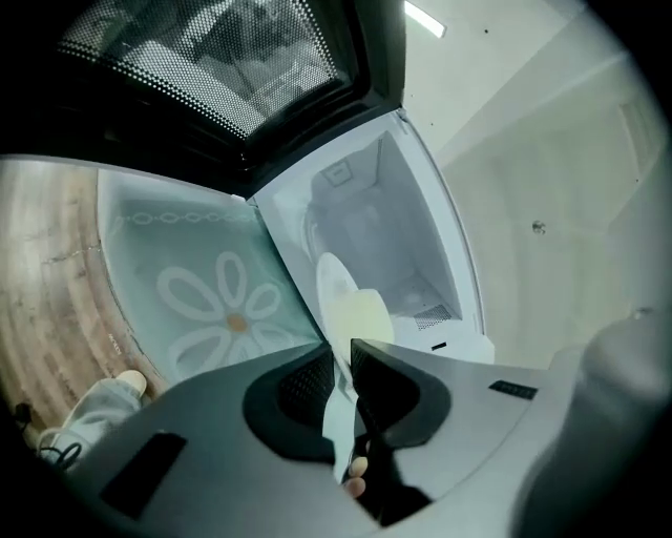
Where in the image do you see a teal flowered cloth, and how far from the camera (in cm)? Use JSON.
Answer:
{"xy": [209, 306], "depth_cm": 11.9}

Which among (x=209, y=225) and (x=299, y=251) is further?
(x=299, y=251)

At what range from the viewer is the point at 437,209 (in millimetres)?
161

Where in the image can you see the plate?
(334, 286)

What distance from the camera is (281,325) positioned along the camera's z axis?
190 mm

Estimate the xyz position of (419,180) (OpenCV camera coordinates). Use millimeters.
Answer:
(94, -99, 157)

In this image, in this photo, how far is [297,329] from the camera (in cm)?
21.3

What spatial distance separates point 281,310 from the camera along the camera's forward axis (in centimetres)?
20.2

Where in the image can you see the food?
(363, 314)

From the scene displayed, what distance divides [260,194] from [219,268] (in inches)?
4.84

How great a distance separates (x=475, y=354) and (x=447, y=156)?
2.249m

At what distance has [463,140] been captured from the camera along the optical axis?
1076 millimetres

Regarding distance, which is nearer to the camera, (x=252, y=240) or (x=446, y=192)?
(x=446, y=192)

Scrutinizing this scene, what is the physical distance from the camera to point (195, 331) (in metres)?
0.100

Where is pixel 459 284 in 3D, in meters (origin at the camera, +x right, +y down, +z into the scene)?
(0.159, 0.022, 0.178)

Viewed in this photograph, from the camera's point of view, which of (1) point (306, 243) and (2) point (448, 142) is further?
(2) point (448, 142)

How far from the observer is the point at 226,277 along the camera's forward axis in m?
0.147

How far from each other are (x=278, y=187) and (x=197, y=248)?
0.133 meters

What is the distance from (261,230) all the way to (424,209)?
0.230 m

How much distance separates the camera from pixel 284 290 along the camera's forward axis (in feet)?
0.729
